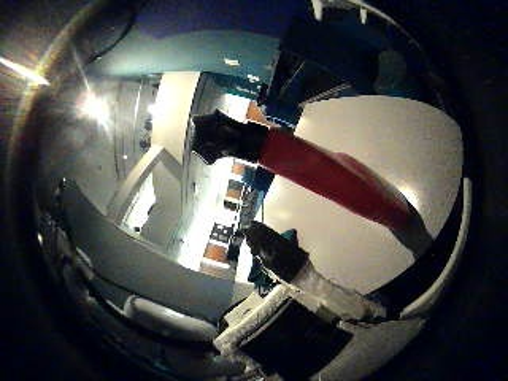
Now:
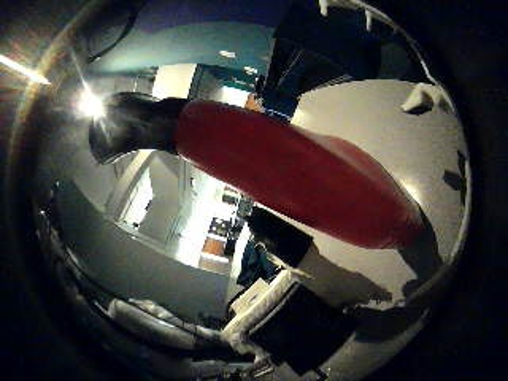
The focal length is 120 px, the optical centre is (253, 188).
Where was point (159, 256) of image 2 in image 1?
[161, 260]
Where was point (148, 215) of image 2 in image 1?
[150, 219]
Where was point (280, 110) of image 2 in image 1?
[283, 118]
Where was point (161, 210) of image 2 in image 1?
[163, 215]
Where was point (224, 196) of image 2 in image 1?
[226, 202]
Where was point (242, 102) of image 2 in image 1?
[244, 109]
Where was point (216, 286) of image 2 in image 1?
[219, 290]
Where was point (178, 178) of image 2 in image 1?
[180, 183]
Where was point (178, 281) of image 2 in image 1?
[180, 285]
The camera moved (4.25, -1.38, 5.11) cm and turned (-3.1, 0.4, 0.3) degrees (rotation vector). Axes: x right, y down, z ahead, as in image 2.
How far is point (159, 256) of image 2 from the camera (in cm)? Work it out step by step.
Match in image 1: (161, 260)
Lens distortion: too large to triangulate
Estimated depth: about 160.4 cm
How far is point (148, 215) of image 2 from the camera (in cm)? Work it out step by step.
Match in image 1: (150, 219)
Lens distortion: too large to triangulate
Estimated depth: about 380.9 cm
